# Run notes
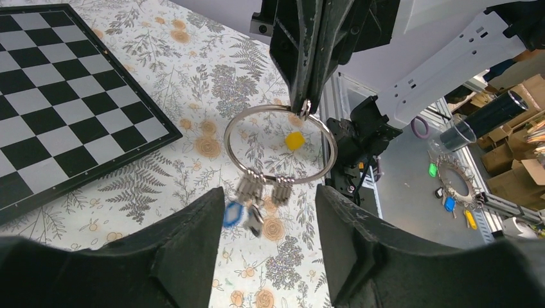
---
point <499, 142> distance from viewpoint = 2931 mm
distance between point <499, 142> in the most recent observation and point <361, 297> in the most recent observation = 3742 mm
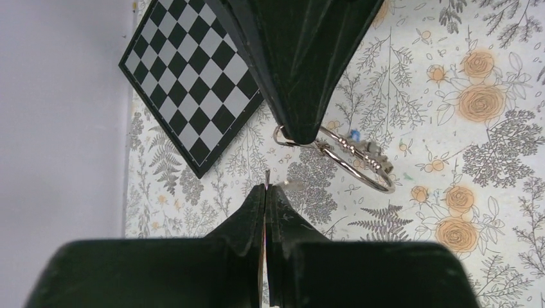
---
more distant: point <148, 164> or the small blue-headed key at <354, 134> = point <148, 164>
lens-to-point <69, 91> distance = 504 mm
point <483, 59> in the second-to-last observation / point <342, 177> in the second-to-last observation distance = 295 mm
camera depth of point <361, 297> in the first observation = 74 mm
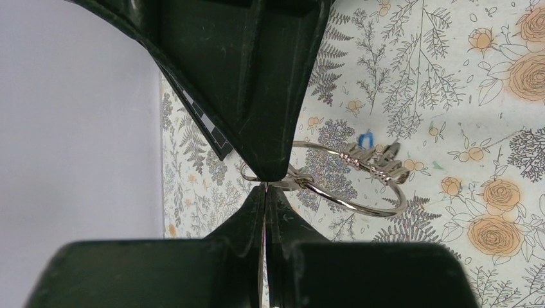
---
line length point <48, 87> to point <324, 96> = 468 mm
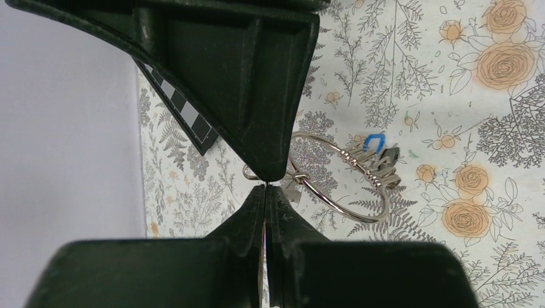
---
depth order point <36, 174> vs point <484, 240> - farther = point <36, 174>
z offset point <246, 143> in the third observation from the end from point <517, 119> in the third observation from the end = 160 mm
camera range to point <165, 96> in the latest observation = 491 mm
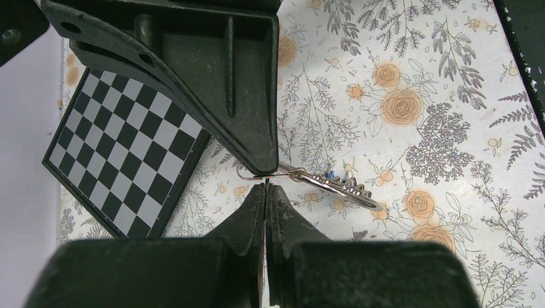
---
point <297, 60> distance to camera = 361 mm
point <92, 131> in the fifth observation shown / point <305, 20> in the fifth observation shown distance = 391 mm
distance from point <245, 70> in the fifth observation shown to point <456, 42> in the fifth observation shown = 268 mm
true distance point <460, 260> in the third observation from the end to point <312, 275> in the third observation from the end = 325 mm
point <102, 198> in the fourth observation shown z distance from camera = 589 mm
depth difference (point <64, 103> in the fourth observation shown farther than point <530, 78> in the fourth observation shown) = 271 mm
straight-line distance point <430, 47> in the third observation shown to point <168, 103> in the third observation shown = 489 mm
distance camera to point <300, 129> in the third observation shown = 383 mm
